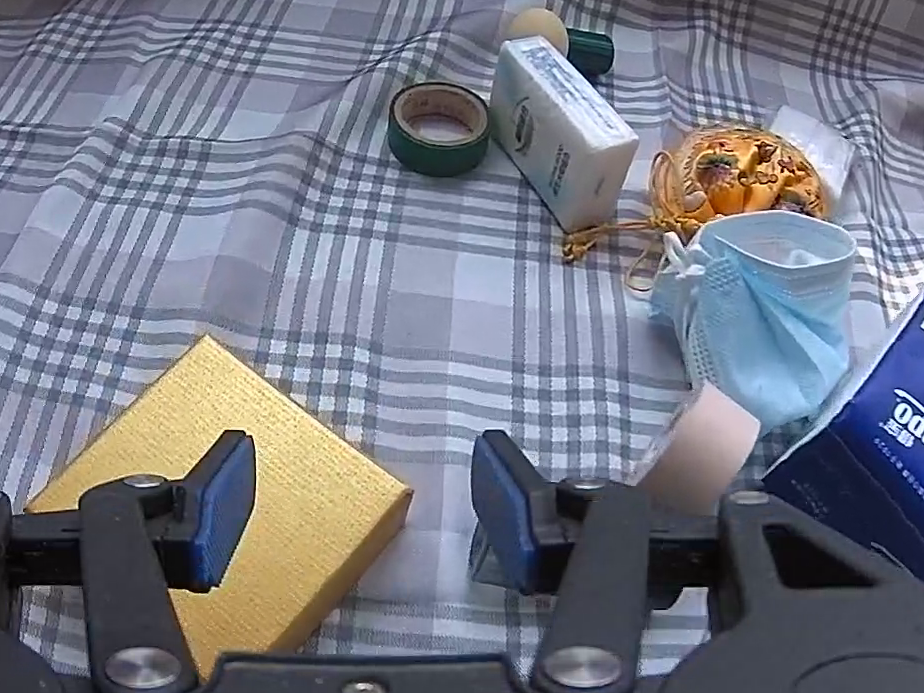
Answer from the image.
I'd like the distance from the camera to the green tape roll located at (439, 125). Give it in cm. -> 35.5 cm
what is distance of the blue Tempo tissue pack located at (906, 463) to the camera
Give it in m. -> 0.193 m
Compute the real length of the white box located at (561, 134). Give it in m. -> 0.086 m
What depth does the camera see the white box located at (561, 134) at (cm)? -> 29.6 cm
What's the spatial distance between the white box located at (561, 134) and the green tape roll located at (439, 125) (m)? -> 0.075 m
